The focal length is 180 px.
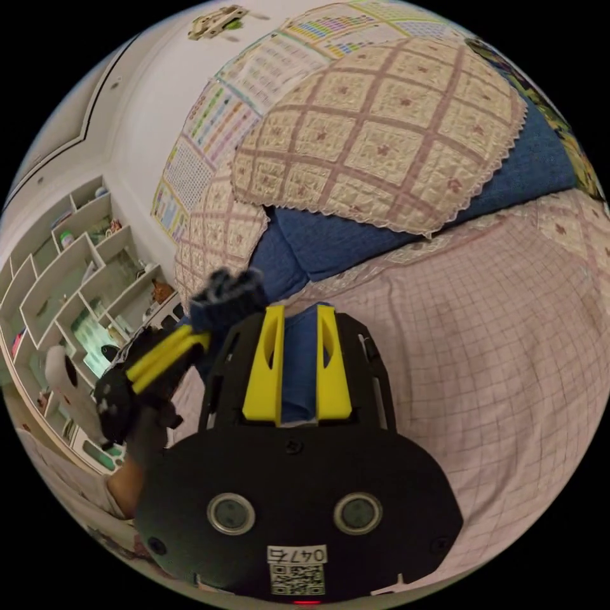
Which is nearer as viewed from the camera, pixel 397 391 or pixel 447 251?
pixel 397 391

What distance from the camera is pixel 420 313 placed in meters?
0.28

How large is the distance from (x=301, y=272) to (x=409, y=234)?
17.09 inches

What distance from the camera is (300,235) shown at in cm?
56.4

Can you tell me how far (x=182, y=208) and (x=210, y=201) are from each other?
1001mm

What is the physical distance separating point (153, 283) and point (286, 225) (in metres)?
2.08

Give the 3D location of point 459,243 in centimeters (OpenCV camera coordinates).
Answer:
(36.0, -15.4, 31.6)

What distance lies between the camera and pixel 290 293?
0.74 meters

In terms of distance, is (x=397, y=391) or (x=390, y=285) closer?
(x=397, y=391)

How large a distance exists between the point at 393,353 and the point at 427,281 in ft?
0.57

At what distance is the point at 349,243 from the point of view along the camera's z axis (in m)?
0.48

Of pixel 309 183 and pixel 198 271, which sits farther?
pixel 198 271

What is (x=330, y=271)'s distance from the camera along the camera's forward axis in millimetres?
603

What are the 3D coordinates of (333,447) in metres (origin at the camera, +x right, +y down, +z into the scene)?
(0.008, 0.043, 0.045)

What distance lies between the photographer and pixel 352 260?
53.5cm

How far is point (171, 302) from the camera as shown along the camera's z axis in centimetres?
167.0

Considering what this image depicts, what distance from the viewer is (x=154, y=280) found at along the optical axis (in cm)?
168.6

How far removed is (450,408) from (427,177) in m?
0.45

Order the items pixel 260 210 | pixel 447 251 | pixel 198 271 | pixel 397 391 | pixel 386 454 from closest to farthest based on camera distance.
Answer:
pixel 386 454
pixel 397 391
pixel 447 251
pixel 260 210
pixel 198 271

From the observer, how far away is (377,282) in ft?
1.37

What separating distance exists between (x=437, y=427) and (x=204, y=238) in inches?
42.62

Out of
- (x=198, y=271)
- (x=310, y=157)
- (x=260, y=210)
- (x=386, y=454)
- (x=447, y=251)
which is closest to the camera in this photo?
(x=386, y=454)

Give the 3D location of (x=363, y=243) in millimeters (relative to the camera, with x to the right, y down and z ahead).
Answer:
(155, -182, 469)
